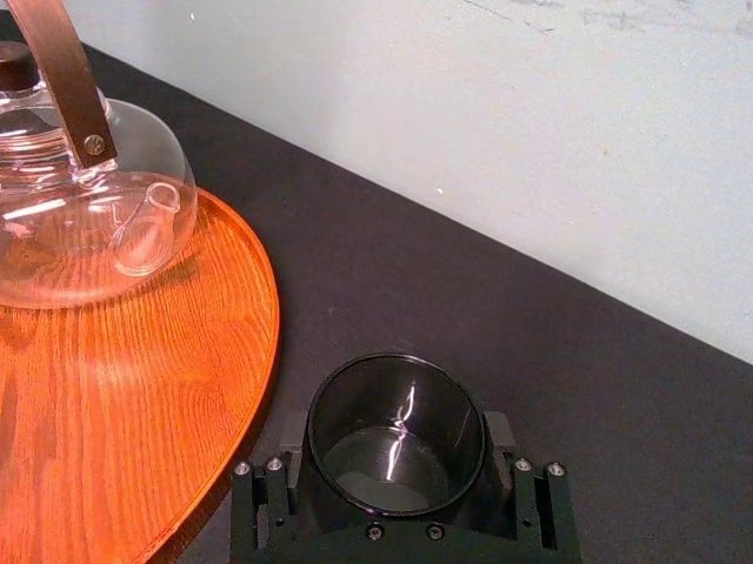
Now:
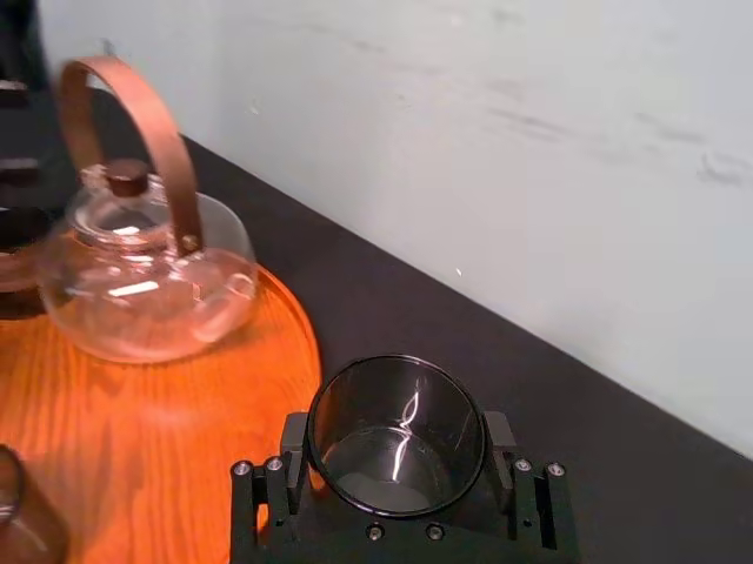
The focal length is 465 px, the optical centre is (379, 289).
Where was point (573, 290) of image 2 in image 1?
[574, 201]
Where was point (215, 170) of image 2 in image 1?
[154, 95]
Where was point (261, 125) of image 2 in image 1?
[201, 33]
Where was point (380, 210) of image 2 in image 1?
[346, 126]
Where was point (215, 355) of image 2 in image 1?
[151, 294]
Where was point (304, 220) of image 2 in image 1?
[258, 144]
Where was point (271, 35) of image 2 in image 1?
out of view
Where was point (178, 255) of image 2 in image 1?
[81, 164]
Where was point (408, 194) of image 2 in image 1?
[377, 101]
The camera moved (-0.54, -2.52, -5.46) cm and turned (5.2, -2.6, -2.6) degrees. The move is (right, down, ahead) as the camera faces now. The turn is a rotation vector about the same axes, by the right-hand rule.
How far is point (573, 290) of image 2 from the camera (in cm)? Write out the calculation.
Same point in image 1: (574, 201)
Lens distortion: small
Without the rotation = (574, 201) rotated by (-5.2, 2.6, 2.6) degrees = (600, 252)
Shift in y = 252 - 290 = -38 px
Pixels from centre = 252 - 289 = -37 px
Depth = (focal length × move down - pixels from centre × move ahead) / shift = (465 × (-2.52) - (-37) × (-5.46)) / (-38) = (-1171.8 - 202.02) / (-38) = -1373.82 / (-38) = 36.2 cm
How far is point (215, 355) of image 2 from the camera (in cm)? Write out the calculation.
Same point in image 1: (151, 294)
Lens distortion: small
Without the rotation = (151, 294) rotated by (-5.2, 2.6, 2.6) degrees = (175, 326)
Shift in x = 175 - 215 = -40 px
Pixels from centre = 175 - 379 = -204 px
Depth = (focal length × move right - pixels from centre × move ahead) / shift = (465 × (-0.54) - (-204) × (-5.46)) / (-40) = (-251.1 - 1113.84) / (-40) = -1364.94 / (-40) = 34.1 cm
